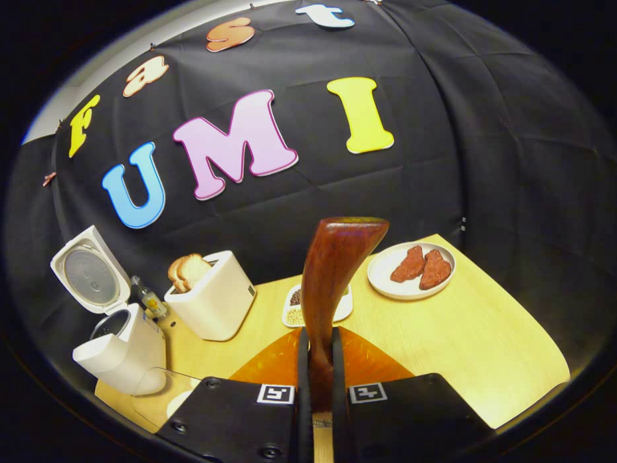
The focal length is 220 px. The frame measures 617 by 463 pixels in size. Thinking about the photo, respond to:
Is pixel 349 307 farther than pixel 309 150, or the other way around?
pixel 309 150

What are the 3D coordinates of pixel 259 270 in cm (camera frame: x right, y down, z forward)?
(-17.4, 15.6, 72.7)

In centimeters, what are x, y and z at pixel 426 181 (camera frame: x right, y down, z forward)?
(38.7, -18.9, 61.1)

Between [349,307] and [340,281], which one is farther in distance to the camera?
[349,307]

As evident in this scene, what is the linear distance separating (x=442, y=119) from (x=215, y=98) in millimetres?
753

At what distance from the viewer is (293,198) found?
632 mm

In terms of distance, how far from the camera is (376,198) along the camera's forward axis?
0.634 m

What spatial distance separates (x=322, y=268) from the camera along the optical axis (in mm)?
90

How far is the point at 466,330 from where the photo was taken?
22.4 cm

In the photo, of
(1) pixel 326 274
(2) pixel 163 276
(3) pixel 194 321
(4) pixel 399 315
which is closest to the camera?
(1) pixel 326 274

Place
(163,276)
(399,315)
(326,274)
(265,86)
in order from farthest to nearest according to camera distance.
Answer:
1. (163,276)
2. (265,86)
3. (399,315)
4. (326,274)

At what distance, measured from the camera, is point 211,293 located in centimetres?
40.1

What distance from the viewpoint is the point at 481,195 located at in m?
0.540

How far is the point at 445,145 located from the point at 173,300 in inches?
36.46

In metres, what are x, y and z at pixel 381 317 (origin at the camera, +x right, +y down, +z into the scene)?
(0.131, 0.177, 0.341)

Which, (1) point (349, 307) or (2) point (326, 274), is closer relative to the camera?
(2) point (326, 274)

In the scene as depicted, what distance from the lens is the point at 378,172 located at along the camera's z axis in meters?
0.601

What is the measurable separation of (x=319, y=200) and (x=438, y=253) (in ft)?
1.242

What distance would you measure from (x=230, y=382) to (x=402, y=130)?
28.43 inches

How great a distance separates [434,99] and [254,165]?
66.1 cm

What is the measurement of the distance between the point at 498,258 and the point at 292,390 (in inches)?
33.34

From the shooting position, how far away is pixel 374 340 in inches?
11.68

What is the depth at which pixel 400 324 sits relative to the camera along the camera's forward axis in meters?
0.306
